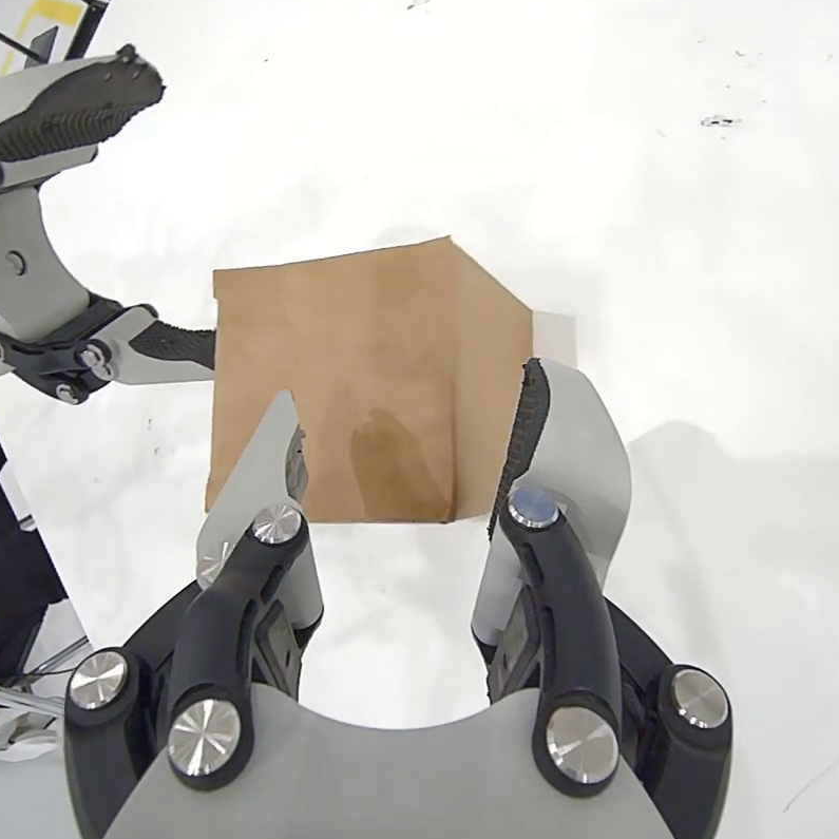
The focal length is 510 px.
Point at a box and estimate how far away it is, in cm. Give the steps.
Location: (399, 355)
Endpoints: (366, 521), (376, 250)
Apparent size = sqrt((376 - 366)^2 + (521 - 250)^2) = 271 px
Real size: about 7.5 cm
Distance from the camera = focal length * real size / apparent size = 510 * 7.5 / 271 = 14.1 cm
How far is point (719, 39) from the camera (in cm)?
18.0
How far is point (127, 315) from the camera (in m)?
0.19
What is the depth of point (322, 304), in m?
0.15
